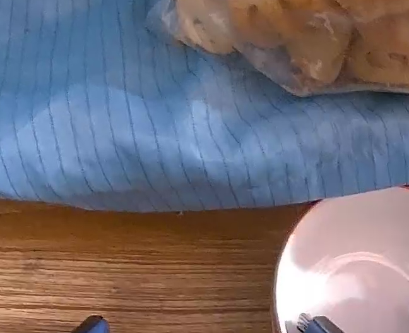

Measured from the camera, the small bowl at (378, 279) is 0.16 m away.
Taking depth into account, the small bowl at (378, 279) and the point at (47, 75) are 0.13 m apart.
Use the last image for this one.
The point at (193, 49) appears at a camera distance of 0.13 m.
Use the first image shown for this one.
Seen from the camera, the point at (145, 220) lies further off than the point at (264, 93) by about 0.06 m.
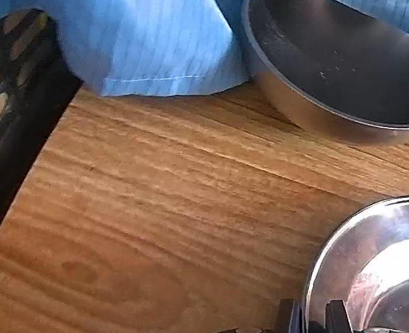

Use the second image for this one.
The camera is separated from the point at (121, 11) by 0.17 m.
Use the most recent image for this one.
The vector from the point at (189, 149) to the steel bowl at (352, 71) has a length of 0.10 m.
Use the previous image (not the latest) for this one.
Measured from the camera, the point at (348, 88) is 0.13 m away.
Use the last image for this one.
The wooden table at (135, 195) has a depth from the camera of 0.22 m.
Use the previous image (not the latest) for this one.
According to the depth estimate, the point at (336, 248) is 0.16 m from the camera.
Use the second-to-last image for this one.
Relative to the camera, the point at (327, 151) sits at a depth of 0.13 m.
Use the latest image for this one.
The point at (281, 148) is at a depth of 0.24 m.
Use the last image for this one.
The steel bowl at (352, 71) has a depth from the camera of 0.25 m.
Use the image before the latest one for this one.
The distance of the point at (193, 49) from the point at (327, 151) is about 0.05 m.
